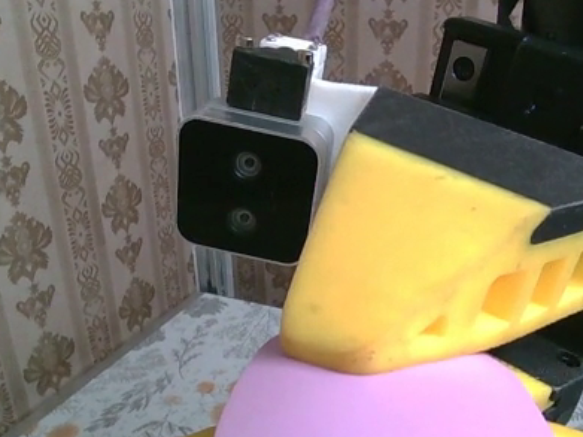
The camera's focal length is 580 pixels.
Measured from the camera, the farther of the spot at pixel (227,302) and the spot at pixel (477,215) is the spot at pixel (227,302).
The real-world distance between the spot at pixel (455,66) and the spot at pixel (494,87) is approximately one centimetre.
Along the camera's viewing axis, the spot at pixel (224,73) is eighty centimetres out.
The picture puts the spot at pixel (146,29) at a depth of seventy-three centimetres.
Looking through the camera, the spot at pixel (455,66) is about fourteen centimetres away.
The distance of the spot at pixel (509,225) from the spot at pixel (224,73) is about seventy-six centimetres.
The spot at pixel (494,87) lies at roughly fourteen centimetres from the camera.
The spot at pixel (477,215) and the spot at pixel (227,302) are seventy-six centimetres apart.
